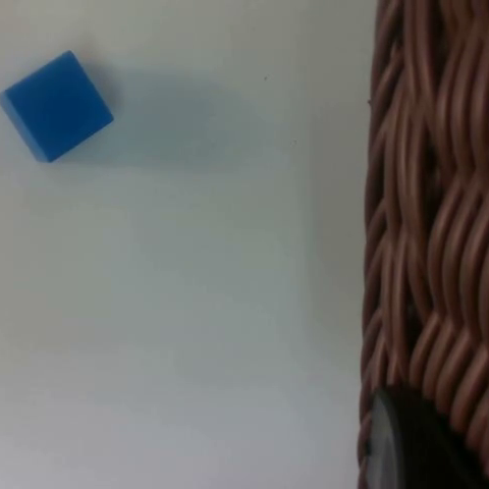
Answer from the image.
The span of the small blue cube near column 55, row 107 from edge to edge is 35 millimeters.
